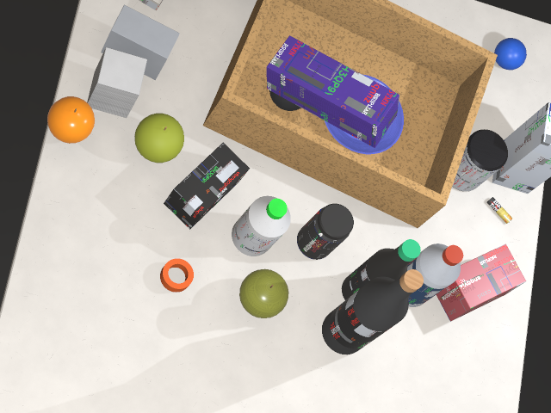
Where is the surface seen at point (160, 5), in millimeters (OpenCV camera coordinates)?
(-192, -336, 2572)

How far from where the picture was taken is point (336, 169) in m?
2.493

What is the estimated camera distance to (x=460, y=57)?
2.614 m

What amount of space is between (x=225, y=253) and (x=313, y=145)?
222 mm

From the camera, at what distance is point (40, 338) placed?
91.59 inches

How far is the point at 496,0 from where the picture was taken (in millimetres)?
3772

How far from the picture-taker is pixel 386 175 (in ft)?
8.059

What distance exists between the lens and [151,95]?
2.513 meters

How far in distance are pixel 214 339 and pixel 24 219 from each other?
1.147 ft

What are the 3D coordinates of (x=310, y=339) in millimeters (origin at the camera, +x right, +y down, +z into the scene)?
(56, 213, 2456)

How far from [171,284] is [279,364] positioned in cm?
21.3

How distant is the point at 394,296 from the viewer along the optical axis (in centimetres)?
224.5

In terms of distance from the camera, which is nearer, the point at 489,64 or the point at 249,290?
the point at 249,290

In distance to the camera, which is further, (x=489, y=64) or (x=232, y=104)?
(x=489, y=64)

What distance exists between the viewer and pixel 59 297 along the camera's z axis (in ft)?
7.732

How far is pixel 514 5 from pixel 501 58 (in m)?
1.129

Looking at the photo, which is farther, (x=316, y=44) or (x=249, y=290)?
(x=316, y=44)
